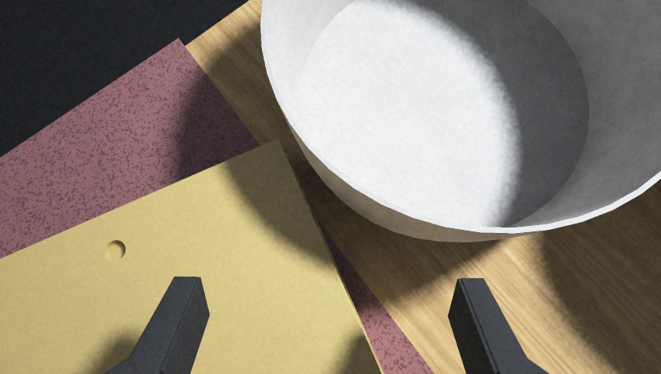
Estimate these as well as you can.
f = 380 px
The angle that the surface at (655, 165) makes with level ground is 90°.
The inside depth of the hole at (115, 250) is 0.4 centimetres.
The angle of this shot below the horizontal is 76°.
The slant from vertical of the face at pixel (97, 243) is 90°.
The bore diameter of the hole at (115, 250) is 1.2 centimetres.
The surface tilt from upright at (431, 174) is 90°.
